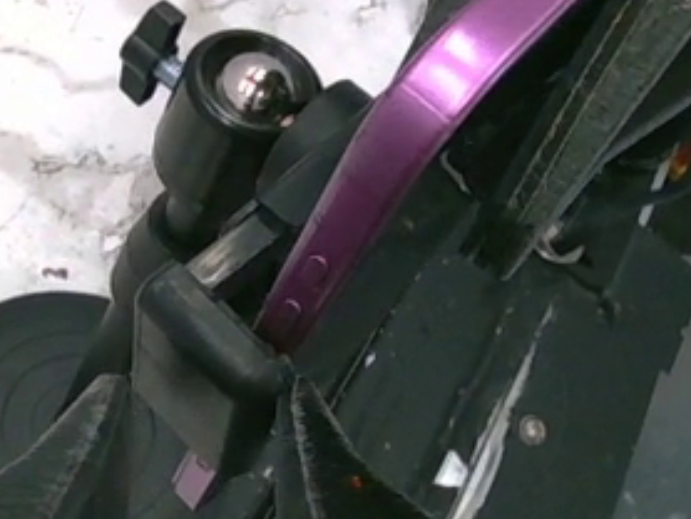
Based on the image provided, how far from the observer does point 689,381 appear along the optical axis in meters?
0.463

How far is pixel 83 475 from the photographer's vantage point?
102 mm

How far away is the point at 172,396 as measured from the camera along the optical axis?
0.472ft

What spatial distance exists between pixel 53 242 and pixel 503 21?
11.48 inches

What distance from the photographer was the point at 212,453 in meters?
0.143

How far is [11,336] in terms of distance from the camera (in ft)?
1.086

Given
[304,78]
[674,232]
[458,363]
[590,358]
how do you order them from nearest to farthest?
[304,78]
[458,363]
[590,358]
[674,232]

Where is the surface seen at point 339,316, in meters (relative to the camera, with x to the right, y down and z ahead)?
(-0.001, 0.008, 0.135)

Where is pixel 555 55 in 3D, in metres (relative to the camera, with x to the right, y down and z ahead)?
(0.026, -0.025, 0.126)

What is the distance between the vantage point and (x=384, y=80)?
1.552 ft

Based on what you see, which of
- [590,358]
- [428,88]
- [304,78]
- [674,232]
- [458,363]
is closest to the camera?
[428,88]

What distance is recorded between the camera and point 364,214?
11.0 cm

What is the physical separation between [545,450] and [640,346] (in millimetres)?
80

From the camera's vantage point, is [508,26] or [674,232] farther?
[674,232]

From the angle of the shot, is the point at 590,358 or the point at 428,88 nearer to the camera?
the point at 428,88

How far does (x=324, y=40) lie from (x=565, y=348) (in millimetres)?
181

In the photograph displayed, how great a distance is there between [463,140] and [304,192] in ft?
0.107

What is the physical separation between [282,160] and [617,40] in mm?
60

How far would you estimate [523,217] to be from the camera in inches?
4.98

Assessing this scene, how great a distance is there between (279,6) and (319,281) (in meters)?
0.368

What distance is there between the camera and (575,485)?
41.1cm

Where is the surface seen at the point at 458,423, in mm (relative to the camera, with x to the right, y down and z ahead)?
(45, 67, 403)

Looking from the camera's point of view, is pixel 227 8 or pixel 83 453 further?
pixel 227 8
